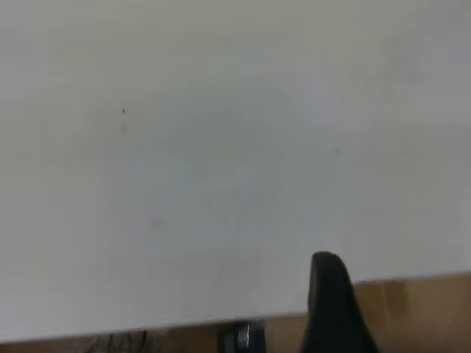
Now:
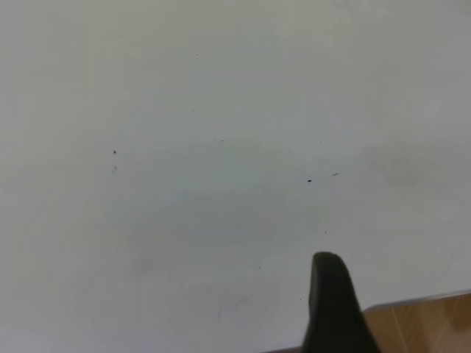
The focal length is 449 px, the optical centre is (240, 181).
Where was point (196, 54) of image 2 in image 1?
[209, 19]
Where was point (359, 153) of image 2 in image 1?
[361, 137]
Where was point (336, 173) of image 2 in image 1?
[337, 156]
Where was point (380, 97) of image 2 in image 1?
[387, 80]
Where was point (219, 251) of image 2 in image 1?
[221, 224]
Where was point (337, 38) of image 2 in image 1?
[352, 12]
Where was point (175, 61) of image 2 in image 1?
[187, 25]
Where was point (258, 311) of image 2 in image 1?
[253, 282]
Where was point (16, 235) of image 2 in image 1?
[31, 196]
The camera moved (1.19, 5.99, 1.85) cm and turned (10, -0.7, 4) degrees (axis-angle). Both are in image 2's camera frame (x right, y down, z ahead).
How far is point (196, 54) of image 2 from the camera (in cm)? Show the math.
Same point in image 1: (209, 19)
Lens distortion: small
Without the rotation = (209, 19) rotated by (-10, 0.7, -4) degrees = (208, 105)
Parallax in y = 105 − 54 = 51 px
Pixels from centre = 105 − 181 = -76 px
Depth = (focal length × move down − pixels from centre × move ahead) ÷ parallax = (449 × 5.99 − (-76) × 1.85) ÷ 51 = (2689.51 − (-140.6)) ÷ 51 = 2830.11 ÷ 51 = 55.5 cm
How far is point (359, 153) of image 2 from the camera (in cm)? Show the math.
Same point in image 1: (361, 137)
Lens distortion: small
Without the rotation = (361, 137) rotated by (-10, 0.7, -4) degrees = (366, 207)
Parallax in y = 207 − 153 = 54 px
Pixels from centre = 207 − 181 = 26 px
Depth = (focal length × move down − pixels from centre × move ahead) ÷ parallax = (449 × 5.99 − 26 × 1.85) ÷ 54 = (2689.51 − 48.1) ÷ 54 = 2641.41 ÷ 54 = 48.9 cm
